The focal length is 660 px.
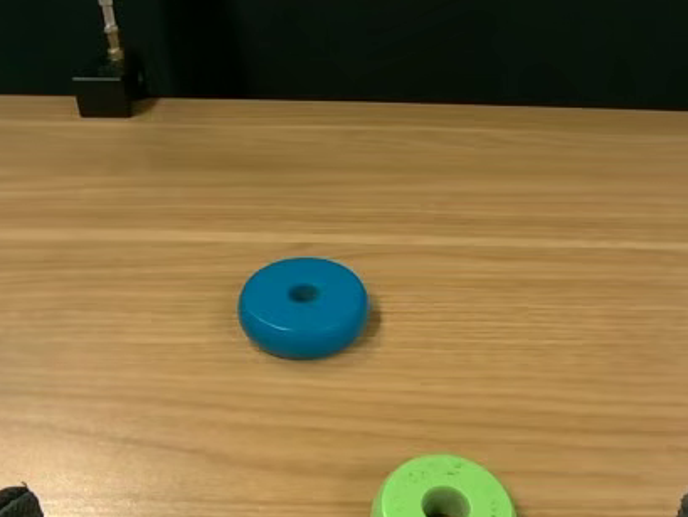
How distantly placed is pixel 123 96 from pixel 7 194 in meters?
0.15

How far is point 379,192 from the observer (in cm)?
47.0

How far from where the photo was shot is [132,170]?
0.50 meters

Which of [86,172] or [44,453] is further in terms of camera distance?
[86,172]

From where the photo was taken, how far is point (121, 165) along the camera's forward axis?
1.644 ft

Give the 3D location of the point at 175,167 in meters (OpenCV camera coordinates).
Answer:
(-0.127, -0.068, 0.499)

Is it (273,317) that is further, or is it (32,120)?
(32,120)

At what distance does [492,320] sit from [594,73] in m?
0.48

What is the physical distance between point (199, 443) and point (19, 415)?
8.7 cm

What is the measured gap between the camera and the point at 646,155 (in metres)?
0.53

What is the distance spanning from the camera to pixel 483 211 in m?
0.45

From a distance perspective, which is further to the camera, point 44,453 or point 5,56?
point 5,56

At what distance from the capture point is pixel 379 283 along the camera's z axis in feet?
1.25

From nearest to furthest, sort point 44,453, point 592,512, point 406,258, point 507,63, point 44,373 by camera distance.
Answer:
point 592,512, point 44,453, point 44,373, point 406,258, point 507,63

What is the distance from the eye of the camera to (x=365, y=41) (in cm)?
71.3

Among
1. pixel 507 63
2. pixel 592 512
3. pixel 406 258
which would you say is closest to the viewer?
pixel 592 512

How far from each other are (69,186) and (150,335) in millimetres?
189

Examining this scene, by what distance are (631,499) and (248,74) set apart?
60.9cm

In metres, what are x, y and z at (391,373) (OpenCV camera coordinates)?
(0.023, 0.057, 0.321)

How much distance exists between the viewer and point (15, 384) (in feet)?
1.02

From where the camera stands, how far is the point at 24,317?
1.163ft

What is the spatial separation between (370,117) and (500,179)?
148 mm

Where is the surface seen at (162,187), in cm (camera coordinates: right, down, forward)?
(-13.0, -5.1, 47.4)
